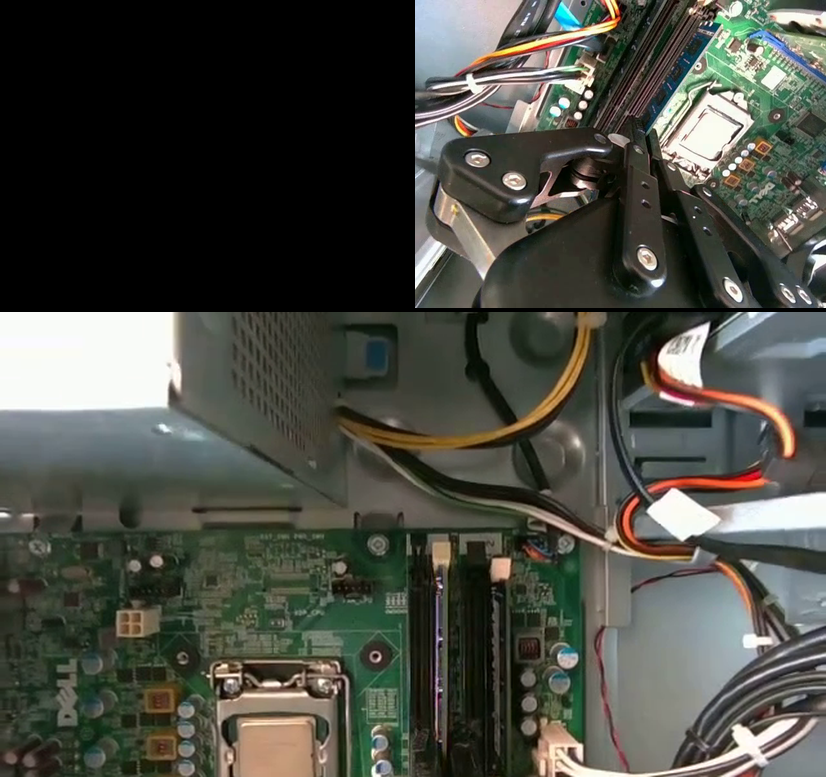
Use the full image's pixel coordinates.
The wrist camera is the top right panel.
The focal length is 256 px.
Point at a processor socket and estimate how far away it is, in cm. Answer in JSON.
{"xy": [707, 131], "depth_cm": 19.1}
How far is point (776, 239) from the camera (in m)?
0.243
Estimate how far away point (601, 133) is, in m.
0.123
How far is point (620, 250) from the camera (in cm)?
6.7
